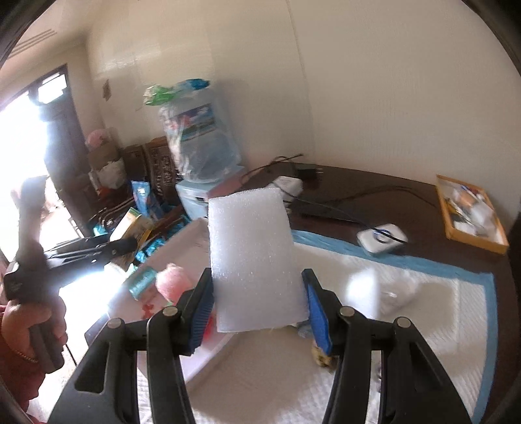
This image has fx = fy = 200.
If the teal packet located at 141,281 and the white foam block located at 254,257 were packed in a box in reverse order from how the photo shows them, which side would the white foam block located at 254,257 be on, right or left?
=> Left.
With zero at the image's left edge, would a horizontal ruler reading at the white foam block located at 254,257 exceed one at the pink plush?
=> Yes.
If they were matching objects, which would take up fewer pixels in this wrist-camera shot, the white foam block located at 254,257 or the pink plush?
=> The pink plush.
